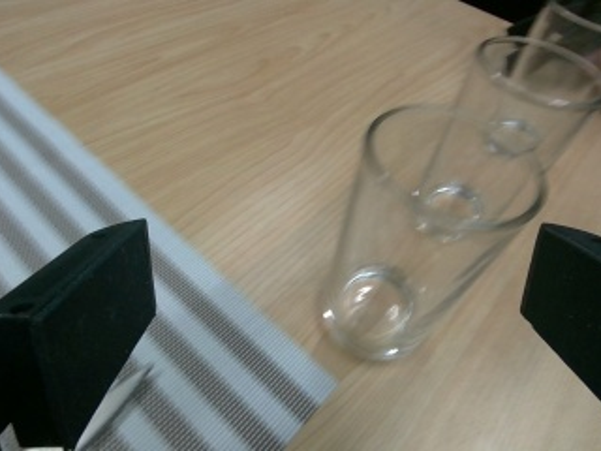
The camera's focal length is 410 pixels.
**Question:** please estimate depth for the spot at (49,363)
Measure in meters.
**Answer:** about 0.060 meters

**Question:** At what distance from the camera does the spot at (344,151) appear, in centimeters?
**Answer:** about 30.8 centimeters

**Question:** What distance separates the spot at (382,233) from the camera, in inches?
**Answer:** about 5.6 inches

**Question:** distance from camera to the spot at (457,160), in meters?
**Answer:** about 0.180 meters

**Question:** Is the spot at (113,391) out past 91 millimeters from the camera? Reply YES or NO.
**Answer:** YES

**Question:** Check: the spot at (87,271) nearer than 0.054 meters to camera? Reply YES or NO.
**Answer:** NO

